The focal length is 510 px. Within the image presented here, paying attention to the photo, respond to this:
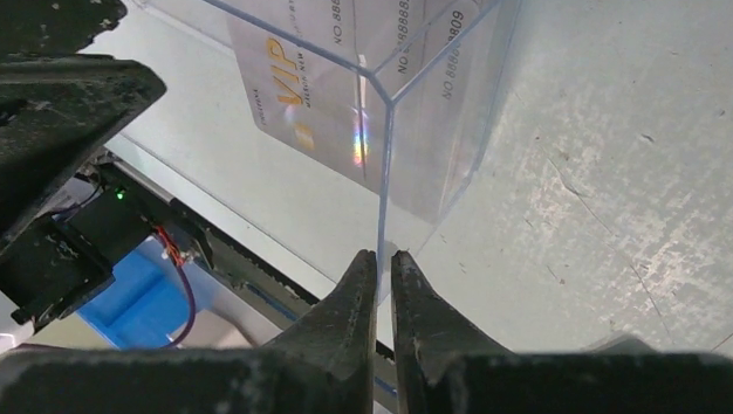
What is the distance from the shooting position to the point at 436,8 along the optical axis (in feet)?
0.372

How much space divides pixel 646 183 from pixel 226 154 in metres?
0.246

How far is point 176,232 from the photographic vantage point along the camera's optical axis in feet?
1.633

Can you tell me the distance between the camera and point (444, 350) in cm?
7.7

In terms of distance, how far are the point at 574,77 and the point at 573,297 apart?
0.101 metres

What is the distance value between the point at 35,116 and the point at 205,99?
15.4 cm

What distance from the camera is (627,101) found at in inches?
5.06

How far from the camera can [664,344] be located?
183mm

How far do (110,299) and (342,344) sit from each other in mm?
717

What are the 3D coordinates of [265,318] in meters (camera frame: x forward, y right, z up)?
(0.556, -0.110, -0.122)

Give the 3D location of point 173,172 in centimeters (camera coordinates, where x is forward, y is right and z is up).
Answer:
(41.2, -15.5, 2.8)

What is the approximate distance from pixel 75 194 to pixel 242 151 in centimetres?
28.7

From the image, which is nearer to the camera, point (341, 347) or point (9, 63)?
point (341, 347)

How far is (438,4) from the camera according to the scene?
112 millimetres

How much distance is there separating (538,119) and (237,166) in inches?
8.56

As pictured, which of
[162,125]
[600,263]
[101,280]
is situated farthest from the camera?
[101,280]

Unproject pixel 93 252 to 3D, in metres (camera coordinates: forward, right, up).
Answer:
(0.470, -0.250, -0.041)

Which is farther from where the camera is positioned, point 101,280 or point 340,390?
point 101,280

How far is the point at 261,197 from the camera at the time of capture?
1.086 ft

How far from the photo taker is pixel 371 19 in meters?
0.125

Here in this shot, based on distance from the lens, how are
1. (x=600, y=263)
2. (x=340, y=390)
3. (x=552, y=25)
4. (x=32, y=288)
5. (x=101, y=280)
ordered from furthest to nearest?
(x=101, y=280)
(x=32, y=288)
(x=600, y=263)
(x=552, y=25)
(x=340, y=390)

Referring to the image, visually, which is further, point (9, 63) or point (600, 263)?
point (600, 263)

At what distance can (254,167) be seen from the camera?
12.07 inches
